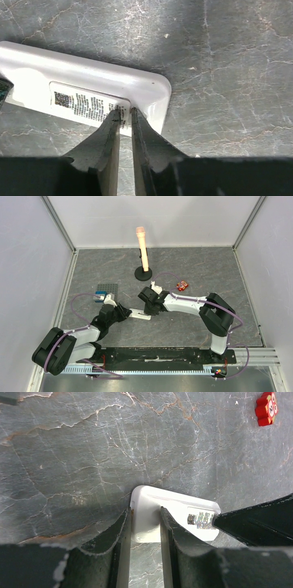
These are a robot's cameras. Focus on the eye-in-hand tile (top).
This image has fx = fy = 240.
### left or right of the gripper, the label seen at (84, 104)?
left

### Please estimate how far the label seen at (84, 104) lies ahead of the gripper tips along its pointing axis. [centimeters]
1.0

